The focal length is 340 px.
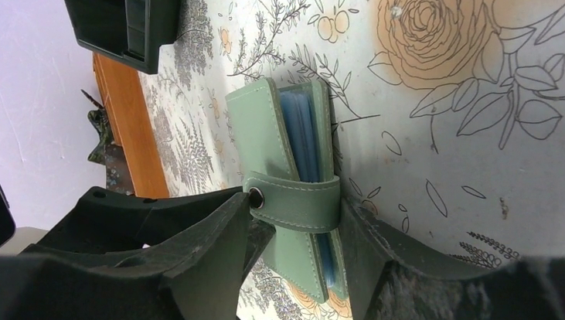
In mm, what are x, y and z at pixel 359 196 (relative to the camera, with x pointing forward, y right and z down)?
(142, 33, 16)

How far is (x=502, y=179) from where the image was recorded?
8.8 centimetres

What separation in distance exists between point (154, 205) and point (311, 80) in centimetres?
13.6

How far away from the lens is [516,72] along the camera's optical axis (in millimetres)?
79

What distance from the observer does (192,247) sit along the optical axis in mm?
86

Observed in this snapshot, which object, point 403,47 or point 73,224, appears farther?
point 73,224

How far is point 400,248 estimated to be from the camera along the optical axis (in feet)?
0.28

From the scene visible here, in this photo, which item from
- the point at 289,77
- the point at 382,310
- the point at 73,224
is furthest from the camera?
the point at 73,224

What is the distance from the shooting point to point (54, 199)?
0.70 m

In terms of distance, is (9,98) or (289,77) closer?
(289,77)

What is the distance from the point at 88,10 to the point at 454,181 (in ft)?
1.09

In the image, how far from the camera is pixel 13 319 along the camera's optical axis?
32 millimetres

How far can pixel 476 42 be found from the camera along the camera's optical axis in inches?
3.35

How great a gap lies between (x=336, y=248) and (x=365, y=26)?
0.323ft

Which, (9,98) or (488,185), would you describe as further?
(9,98)

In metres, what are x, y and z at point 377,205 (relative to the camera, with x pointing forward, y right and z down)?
(0.133, 0.038, 0.018)

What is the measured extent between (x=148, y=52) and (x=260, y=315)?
24.8 centimetres

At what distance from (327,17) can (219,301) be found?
109 mm

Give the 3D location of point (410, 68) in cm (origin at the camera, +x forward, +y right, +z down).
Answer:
(10.5, 4.1, -2.9)

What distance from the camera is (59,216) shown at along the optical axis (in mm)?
701

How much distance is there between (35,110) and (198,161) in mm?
521

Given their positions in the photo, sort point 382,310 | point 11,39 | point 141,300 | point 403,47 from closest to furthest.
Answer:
point 141,300 → point 382,310 → point 403,47 → point 11,39

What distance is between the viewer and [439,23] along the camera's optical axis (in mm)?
93
